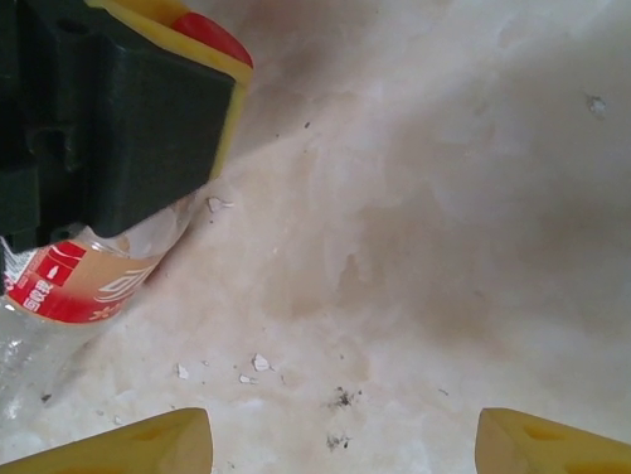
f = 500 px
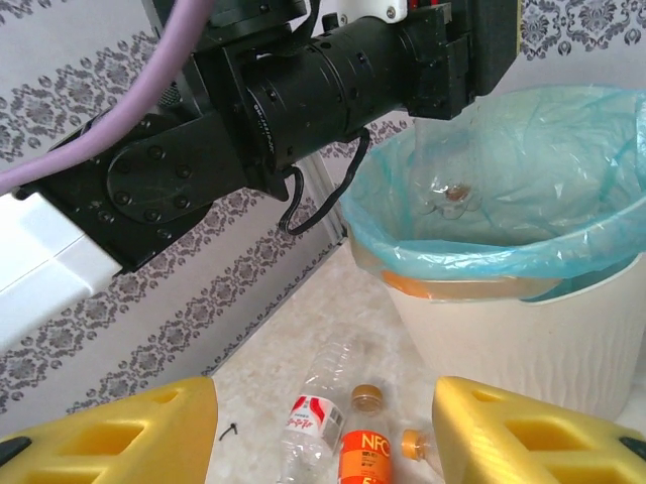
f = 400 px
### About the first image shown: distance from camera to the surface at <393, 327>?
16.9 cm

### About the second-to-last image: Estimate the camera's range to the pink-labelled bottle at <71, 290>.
19.9 cm

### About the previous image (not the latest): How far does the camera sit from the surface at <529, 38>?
15.0 cm

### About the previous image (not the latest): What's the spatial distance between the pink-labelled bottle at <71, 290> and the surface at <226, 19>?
13.5 cm

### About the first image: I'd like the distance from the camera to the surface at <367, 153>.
18.0 cm

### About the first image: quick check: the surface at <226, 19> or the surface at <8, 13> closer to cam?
The surface at <8, 13>

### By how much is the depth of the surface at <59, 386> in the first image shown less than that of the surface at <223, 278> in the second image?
47.9 cm

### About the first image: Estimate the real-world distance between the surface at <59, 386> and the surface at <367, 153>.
22.5 cm

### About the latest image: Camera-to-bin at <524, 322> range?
28.1 cm

